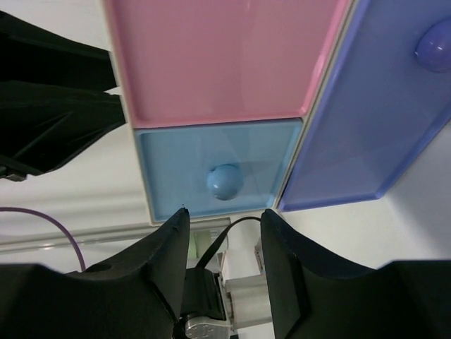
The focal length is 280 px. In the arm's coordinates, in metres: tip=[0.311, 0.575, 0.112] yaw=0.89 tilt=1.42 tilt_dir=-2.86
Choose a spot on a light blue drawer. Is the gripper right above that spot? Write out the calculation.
Light blue drawer: at (213, 169)
Where the gripper would land: (411, 198)
Error right in the picture ≈ 0.000 m
Error up in the picture ≈ 0.024 m
Picture right, in the arm's axes = (cos(yaw), sin(yaw)) = (cos(0.89), sin(0.89)) = (0.629, 0.777)
Picture up, in the arm's axes = (-sin(yaw), cos(yaw)) = (-0.777, 0.629)
Move = error right × picture right + error up × picture up = 0.000 × (0.629, 0.777) + 0.024 × (-0.777, 0.629) = (-0.019, 0.015) m
Goal = tip + move = (0.311, 0.575) + (-0.019, 0.015) = (0.292, 0.590) m
Length of the move = √((-0.019)² + 0.015²) = 0.024 m
Lined up (within 0.02 m)? 0.024 ≥ 0.02, so no
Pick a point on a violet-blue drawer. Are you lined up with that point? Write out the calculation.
Violet-blue drawer: at (384, 105)
Where the gripper would land: (411, 198)
Error right in the picture ≈ 0.022 m (measured parallel to the ground, though from here the point appears left of the landing spot)
Error up in the picture ≈ 0.056 m
Picture right, in the arm's axes = (cos(yaw), sin(yaw)) = (cos(0.89), sin(0.89)) = (0.629, 0.777)
Picture up, in the arm's axes = (-sin(yaw), cos(yaw)) = (-0.777, 0.629)
Move = error right × picture right + error up × picture up = 0.022 × (0.629, 0.777) + 0.056 × (-0.777, 0.629) = (-0.030, 0.052) m
Goal = tip + move = (0.311, 0.575) + (-0.030, 0.052) = (0.281, 0.627) m
Length of the move = √((-0.030)² + 0.052²) = 0.060 m
Lined up (within 0.02 m)? 0.060 ≥ 0.02, so no
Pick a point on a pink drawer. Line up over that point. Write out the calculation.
Pink drawer: at (199, 61)
Where the gripper would land: (411, 198)
Error right in the picture ≈ 0.034 m (measured parallel to the ground, though from here the point appears left of the landing spot)
Error up in the picture ≈ 0.071 m
Picture right, in the arm's axes = (cos(yaw), sin(yaw)) = (cos(0.89), sin(0.89)) = (0.629, 0.777)
Picture up, in the arm's axes = (-sin(yaw), cos(yaw)) = (-0.777, 0.629)
Move = error right × picture right + error up × picture up = 0.034 × (0.629, 0.777) + 0.071 × (-0.777, 0.629) = (-0.034, 0.071) m
Goal = tip + move = (0.311, 0.575) + (-0.034, 0.071) = (0.277, 0.646) m
Length of the move = √((-0.034)² + 0.071²) = 0.079 m
Already lined up (within 0.02 m)? 0.079 ≥ 0.02, so no
